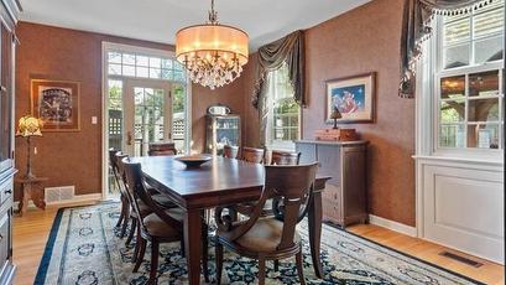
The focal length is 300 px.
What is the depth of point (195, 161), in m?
2.818
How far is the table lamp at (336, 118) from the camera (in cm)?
366.1
